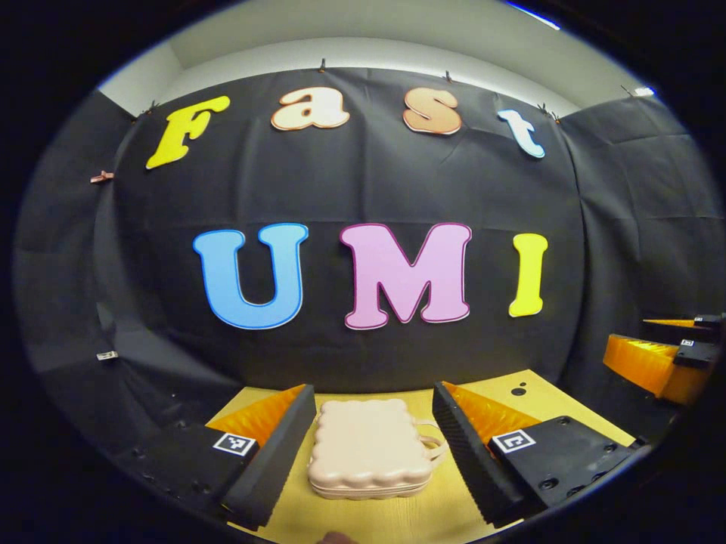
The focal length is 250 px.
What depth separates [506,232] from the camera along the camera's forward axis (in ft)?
2.190

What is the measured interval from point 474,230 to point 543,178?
42.6cm

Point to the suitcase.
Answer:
(370,450)

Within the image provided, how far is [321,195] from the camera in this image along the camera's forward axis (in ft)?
2.057

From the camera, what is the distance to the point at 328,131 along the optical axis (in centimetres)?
61.2

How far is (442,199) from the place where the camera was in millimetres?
659

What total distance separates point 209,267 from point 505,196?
3.131 ft

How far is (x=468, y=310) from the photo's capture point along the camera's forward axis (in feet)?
2.173

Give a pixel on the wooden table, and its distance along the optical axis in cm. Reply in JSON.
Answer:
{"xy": [554, 400], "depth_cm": 50.9}

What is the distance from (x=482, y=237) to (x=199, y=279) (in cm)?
87.5

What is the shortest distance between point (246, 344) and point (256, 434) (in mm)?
670

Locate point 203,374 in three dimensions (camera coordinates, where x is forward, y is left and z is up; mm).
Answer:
(675, 595, -422)

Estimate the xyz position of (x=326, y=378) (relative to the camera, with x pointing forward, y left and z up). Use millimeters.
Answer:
(706, 121, -391)

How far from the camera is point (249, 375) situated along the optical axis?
70.5 cm

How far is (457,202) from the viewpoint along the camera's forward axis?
0.663 metres

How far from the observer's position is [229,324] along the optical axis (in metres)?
0.634
